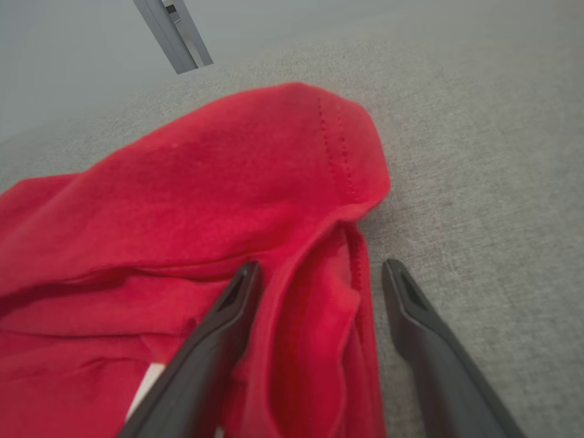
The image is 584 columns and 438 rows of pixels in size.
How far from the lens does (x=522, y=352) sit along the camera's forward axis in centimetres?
6.6

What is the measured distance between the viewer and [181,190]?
0.354ft

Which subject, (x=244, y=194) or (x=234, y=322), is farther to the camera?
(x=244, y=194)

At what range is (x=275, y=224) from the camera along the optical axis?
103mm

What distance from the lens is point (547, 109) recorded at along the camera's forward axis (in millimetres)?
113

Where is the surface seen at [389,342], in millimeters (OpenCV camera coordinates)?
(27, 35, 80)

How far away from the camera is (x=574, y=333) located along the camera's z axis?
2.53 inches

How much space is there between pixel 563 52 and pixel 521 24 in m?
0.04

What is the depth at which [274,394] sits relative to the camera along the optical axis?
7.6cm

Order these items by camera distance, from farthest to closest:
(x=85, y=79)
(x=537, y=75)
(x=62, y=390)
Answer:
(x=85, y=79) > (x=537, y=75) > (x=62, y=390)

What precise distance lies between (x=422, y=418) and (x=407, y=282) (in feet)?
0.12

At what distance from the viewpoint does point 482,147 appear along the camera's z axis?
4.32 inches

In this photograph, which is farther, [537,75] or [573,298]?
[537,75]

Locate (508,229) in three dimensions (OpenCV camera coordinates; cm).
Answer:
(6.6, 0.3, 8.6)

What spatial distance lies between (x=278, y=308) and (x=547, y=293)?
0.07m

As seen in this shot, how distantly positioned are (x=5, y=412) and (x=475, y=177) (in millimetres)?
178

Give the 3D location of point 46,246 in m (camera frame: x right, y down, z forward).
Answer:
(-0.088, 0.010, 0.112)

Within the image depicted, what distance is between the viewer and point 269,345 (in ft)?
0.26

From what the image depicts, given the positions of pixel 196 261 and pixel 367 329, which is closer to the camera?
pixel 367 329

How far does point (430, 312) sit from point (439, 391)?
0.070ft

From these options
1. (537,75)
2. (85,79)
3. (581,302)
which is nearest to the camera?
(581,302)

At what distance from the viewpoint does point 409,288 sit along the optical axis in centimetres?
8.3

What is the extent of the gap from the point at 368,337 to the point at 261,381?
3.1 centimetres
